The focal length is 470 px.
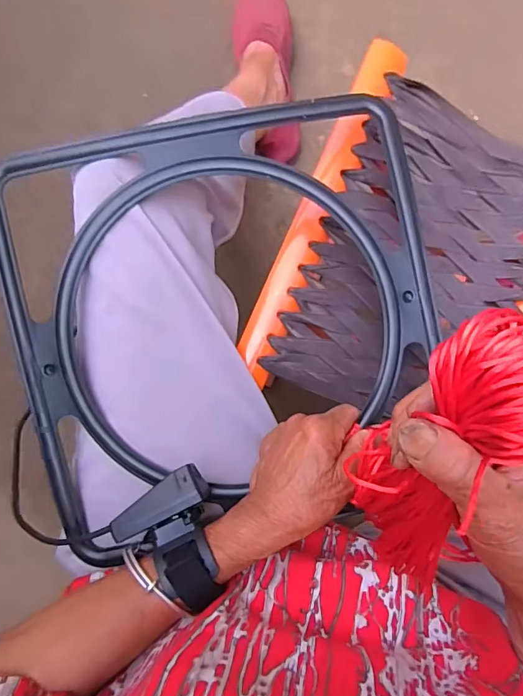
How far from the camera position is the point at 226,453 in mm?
382

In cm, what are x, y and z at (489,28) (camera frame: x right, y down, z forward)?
(36.1, -49.0, 79.0)

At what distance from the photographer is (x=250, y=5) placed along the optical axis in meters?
0.73

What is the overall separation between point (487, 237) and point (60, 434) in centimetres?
41.3

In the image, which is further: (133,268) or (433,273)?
(433,273)

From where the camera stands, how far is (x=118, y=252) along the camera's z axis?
0.39m

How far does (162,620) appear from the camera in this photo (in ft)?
0.93

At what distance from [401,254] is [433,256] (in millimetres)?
66

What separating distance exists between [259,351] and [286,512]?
0.17m

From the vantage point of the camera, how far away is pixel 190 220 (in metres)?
0.42

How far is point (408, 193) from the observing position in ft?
1.27

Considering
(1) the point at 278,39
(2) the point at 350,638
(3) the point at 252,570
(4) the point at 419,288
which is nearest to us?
(2) the point at 350,638

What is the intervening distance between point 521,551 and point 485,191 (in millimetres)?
353

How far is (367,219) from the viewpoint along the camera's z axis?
0.43 meters

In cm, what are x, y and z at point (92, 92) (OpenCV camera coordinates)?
(-26.9, -40.0, 84.6)

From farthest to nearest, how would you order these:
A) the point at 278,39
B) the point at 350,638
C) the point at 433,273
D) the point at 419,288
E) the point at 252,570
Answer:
the point at 278,39 > the point at 433,273 > the point at 419,288 > the point at 252,570 > the point at 350,638

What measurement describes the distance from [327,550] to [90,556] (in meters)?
0.19

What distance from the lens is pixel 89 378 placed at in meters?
0.38

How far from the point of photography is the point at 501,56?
78.7cm

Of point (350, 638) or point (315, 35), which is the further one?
point (315, 35)

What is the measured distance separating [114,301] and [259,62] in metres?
0.46

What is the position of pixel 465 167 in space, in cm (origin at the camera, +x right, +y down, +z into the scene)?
(18.8, -16.1, 44.5)

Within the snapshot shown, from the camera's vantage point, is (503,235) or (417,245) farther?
(503,235)
